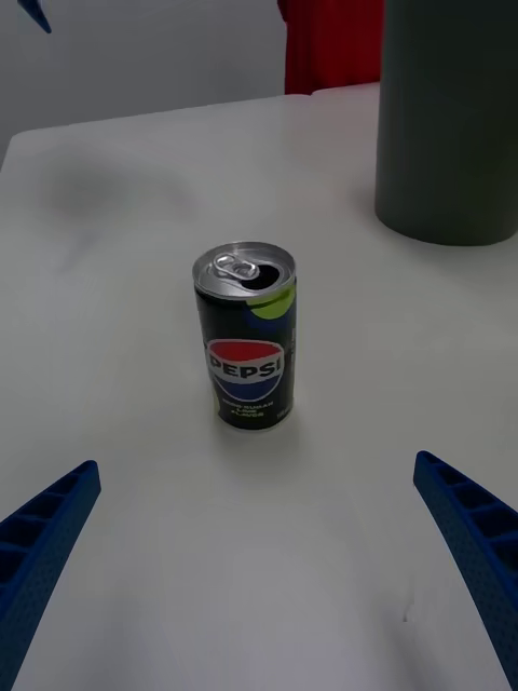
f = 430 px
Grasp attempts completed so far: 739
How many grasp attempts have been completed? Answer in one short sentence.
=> So far, 739 grasp attempts have been completed.
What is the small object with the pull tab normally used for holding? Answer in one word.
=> Drinks
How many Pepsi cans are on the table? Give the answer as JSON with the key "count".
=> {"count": 1}
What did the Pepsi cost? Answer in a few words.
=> Can't tell from the photo.
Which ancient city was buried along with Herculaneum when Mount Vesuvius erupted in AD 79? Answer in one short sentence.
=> Pompeii was buried by the eruption of Mount Vesuvius.
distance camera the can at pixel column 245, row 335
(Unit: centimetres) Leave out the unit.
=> 20.7
